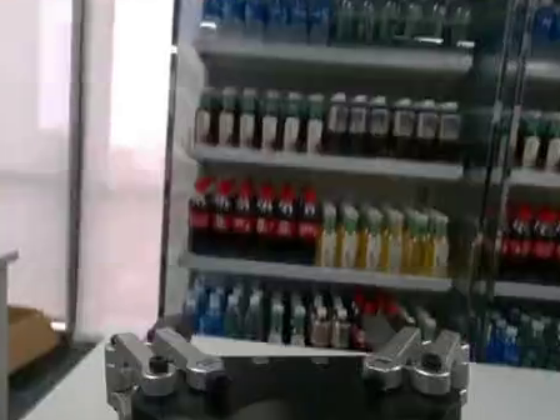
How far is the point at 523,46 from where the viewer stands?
1.19m

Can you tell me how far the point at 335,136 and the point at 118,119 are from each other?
44.56 inches

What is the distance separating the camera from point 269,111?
1.37m

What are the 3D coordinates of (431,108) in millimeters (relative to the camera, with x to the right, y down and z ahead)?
(491, -331, 1372)

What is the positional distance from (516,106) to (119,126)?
1.62m

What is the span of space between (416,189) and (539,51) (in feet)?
1.99

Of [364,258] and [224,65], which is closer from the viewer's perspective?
[364,258]

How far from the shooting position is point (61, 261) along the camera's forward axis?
6.615 feet

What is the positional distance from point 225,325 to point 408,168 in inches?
30.91

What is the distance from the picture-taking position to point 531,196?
164.7 centimetres

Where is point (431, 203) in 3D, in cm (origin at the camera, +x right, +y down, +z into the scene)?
(59.4, -2.6, 165.7)

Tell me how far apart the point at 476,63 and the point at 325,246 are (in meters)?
0.76

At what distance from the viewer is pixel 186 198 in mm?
1369

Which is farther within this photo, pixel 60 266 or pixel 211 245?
pixel 60 266

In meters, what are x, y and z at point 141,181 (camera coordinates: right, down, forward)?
(-0.672, -0.136, 1.967)

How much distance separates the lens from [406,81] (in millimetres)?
1558

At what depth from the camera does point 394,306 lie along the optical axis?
1384 millimetres

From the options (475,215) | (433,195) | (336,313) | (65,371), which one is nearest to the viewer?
(475,215)

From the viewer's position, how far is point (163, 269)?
1.26m

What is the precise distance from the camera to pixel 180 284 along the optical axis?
1407 millimetres

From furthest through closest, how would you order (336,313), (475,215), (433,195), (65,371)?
(65,371)
(433,195)
(336,313)
(475,215)

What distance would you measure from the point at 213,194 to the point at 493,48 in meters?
0.96

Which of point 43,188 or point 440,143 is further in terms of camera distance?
point 43,188
